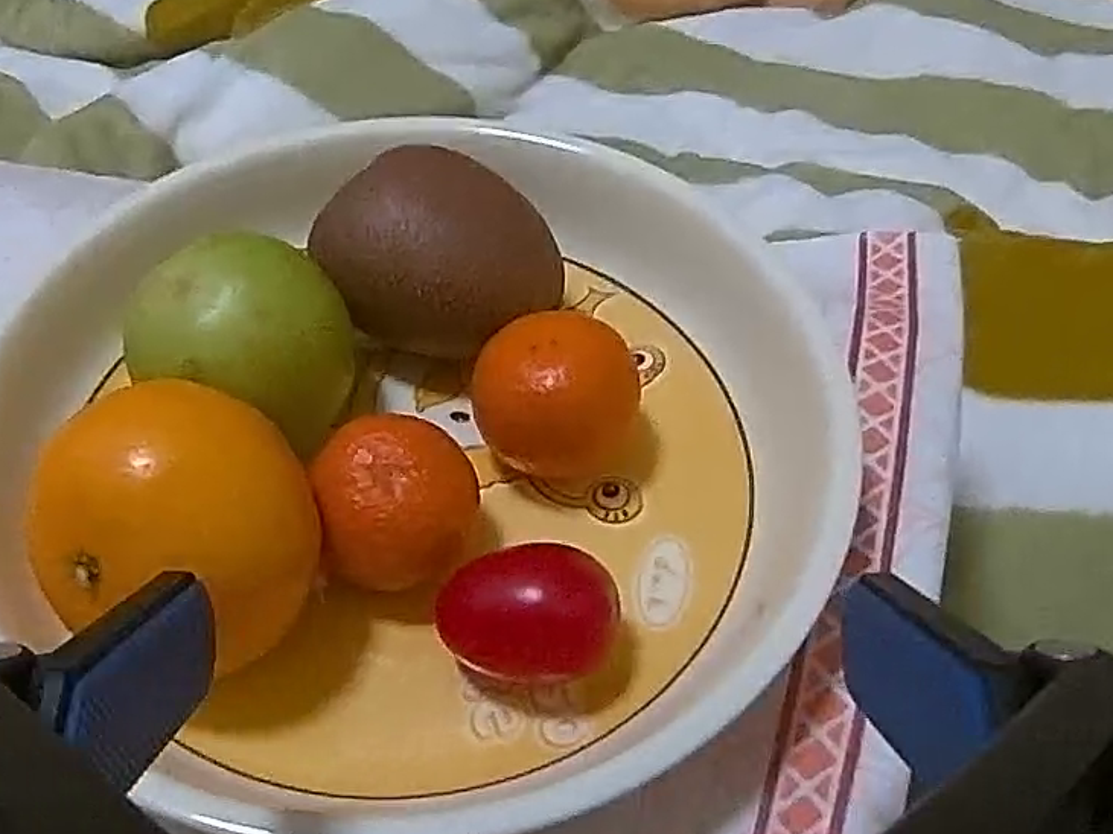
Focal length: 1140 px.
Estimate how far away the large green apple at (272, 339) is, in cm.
25.4
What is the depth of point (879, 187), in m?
0.586
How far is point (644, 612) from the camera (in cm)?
23.2
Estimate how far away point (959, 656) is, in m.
0.104
